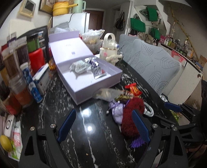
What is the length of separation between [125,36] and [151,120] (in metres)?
1.04

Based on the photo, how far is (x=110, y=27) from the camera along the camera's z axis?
2.52m

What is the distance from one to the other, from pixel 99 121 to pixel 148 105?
0.637ft

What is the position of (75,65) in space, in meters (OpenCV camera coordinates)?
(-0.127, -0.102, 0.342)

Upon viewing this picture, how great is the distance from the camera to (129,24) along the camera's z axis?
1445mm

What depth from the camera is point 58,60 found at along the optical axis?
1.096 ft

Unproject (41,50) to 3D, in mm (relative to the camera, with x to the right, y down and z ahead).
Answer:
(-289, -176, 258)

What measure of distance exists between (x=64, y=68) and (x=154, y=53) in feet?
1.99

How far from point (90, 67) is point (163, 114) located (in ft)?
1.34

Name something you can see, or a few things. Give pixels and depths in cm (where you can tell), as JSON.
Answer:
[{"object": "small lilac drawstring pouch", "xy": [117, 111], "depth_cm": 21.6}, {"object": "black marbled tabletop", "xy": [77, 116]}, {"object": "open lavender cardboard box", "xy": [90, 83]}]

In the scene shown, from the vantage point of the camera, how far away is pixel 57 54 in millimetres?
348

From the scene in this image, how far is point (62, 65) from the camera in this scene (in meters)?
0.35

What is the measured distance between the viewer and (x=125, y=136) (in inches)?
7.34

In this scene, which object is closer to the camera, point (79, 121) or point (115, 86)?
point (79, 121)

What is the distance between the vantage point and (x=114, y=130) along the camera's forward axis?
0.653 ft

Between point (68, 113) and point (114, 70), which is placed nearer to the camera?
point (68, 113)

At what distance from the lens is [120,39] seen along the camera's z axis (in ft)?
3.13

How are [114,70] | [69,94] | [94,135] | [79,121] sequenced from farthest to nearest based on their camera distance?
[114,70] > [69,94] > [79,121] > [94,135]
